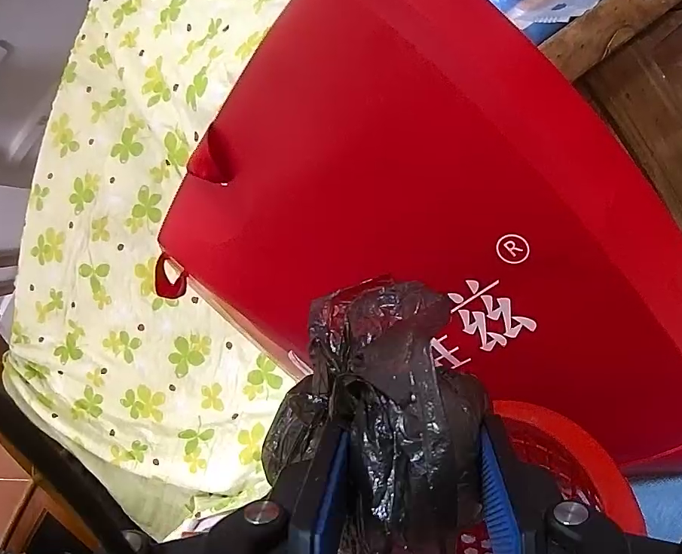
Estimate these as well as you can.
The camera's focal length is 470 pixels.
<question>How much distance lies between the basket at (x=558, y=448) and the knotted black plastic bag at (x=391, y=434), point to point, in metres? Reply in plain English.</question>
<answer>The Euclidean distance from the basket at (x=558, y=448) to the knotted black plastic bag at (x=391, y=434) measures 0.106 metres.</answer>
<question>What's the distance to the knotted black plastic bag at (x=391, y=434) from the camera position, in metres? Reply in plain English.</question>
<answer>Looking through the camera, the knotted black plastic bag at (x=391, y=434) is about 0.095 metres away.</answer>
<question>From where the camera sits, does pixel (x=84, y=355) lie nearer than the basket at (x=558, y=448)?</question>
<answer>No</answer>
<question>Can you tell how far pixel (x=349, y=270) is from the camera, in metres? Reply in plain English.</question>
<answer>The estimated depth of pixel (x=349, y=270) from the camera is 0.217 metres.</answer>
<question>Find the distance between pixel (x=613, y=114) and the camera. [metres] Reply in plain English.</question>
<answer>The camera's distance to pixel (x=613, y=114) comes out to 0.358 metres.</answer>
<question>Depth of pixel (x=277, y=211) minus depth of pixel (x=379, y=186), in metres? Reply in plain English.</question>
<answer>Taking pixel (x=379, y=186) as the reference, pixel (x=277, y=211) is farther away by 0.029 metres.</answer>
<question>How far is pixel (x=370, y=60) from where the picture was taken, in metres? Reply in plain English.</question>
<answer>In this image, the depth of pixel (x=370, y=60) is roughly 0.156 metres.</answer>
